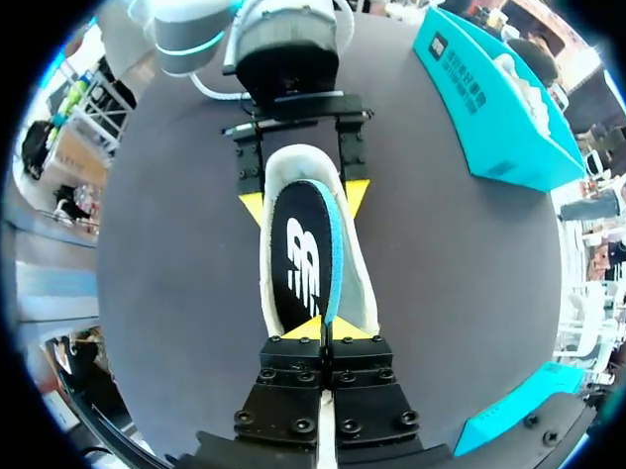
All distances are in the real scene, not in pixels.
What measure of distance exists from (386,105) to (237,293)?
32.7 centimetres

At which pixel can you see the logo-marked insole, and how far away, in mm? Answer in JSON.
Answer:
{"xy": [298, 265], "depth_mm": 115}

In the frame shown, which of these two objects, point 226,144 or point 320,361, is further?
point 226,144

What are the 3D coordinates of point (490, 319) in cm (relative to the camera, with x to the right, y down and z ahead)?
(25.5, 12.2, 20.0)

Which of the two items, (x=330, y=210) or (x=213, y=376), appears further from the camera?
(x=213, y=376)

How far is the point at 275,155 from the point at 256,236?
0.130m

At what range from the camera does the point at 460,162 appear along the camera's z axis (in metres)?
0.241

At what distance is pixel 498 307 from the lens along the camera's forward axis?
202mm

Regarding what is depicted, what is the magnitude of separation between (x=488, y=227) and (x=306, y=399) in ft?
1.036

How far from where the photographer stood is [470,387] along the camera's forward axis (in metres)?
0.180

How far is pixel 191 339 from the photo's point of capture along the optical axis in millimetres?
204

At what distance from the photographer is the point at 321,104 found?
145 mm

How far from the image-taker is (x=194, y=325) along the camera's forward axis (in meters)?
0.207

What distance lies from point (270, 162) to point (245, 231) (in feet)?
0.423

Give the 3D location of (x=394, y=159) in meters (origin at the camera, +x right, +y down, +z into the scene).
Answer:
(0.103, -0.097, 0.240)

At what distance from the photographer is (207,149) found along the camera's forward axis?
246 millimetres

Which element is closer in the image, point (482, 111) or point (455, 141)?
point (482, 111)

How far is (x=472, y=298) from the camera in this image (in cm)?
20.7
